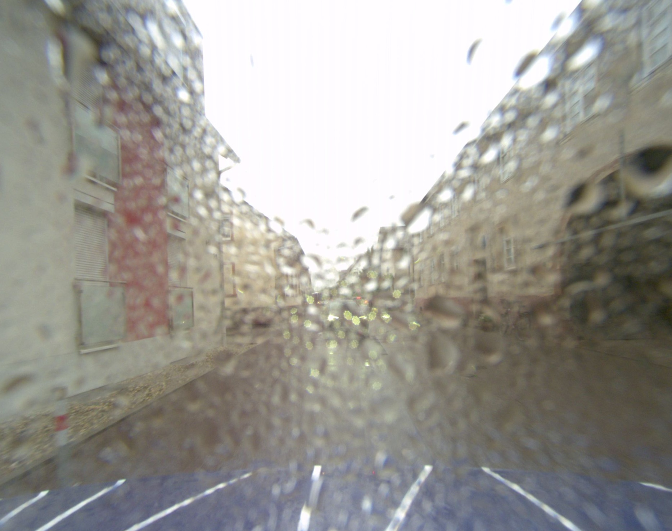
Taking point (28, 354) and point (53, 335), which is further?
point (53, 335)

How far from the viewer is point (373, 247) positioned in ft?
150

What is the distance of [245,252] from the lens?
19.2 metres

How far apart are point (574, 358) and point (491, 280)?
16.8ft

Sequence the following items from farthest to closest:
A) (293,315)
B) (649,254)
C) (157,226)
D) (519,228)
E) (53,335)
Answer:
(293,315), (519,228), (649,254), (157,226), (53,335)

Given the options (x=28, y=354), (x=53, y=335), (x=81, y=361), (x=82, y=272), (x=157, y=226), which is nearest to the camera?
(x=28, y=354)

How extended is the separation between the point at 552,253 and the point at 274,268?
13.8 meters

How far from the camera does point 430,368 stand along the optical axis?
275 inches

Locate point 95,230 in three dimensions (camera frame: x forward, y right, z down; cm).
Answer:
(569, -428, -61)

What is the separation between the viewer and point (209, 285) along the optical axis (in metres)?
9.61

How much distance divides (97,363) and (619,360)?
1012 cm

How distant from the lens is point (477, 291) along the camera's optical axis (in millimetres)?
13756

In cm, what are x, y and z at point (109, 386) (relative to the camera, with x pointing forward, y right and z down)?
(534, -400, 212)

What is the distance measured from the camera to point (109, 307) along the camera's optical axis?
18.4 feet

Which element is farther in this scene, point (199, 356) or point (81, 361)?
point (199, 356)

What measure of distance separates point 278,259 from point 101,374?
13.9m

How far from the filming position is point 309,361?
26.7 feet

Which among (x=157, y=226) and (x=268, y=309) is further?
(x=268, y=309)

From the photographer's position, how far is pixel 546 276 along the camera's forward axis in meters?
9.05

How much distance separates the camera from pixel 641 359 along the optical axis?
6.79 metres

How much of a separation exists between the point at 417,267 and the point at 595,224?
1573cm

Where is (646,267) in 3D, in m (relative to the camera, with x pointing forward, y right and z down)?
(8.77, 7.80, 0.10)

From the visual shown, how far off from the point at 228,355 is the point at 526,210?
9.68m
